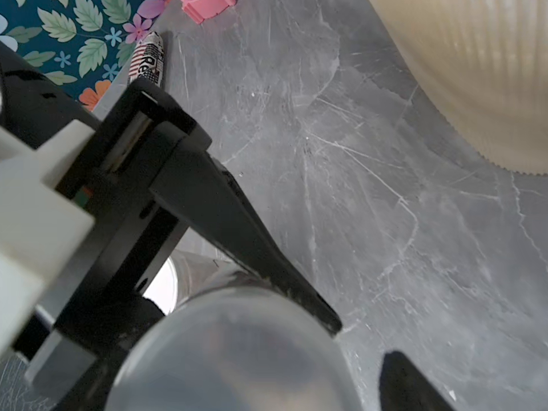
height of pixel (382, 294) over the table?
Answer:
0.0 cm.
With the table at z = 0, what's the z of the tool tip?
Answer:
28.8 cm.
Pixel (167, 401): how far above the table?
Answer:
30.9 cm.
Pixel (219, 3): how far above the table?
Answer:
2.0 cm.
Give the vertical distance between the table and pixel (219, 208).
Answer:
27.4 cm.
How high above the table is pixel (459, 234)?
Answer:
0.0 cm.
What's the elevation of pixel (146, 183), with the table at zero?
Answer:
29.0 cm.
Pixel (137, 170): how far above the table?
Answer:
29.3 cm.
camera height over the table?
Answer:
37.9 cm.
